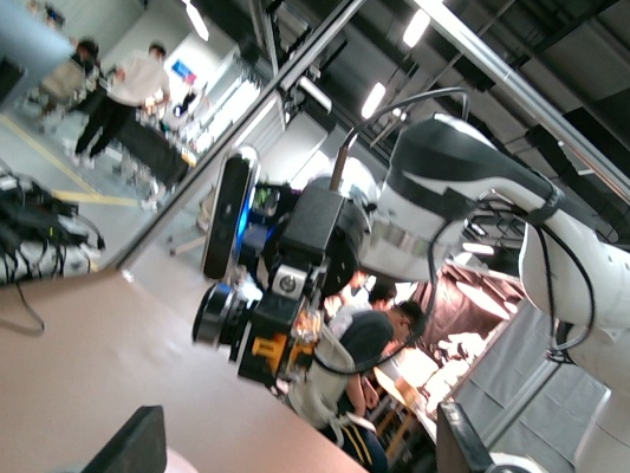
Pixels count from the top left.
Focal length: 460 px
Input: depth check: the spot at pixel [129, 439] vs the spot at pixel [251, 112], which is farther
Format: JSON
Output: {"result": "spot at pixel [251, 112]"}
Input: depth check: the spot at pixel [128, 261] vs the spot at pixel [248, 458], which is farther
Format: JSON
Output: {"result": "spot at pixel [128, 261]"}
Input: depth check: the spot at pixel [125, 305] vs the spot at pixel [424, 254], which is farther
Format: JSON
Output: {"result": "spot at pixel [125, 305]"}
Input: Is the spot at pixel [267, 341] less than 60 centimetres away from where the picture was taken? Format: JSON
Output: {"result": true}
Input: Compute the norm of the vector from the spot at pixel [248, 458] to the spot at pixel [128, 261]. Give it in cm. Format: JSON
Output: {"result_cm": 64.2}
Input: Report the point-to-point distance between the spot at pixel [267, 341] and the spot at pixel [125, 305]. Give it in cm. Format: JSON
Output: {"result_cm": 94.8}
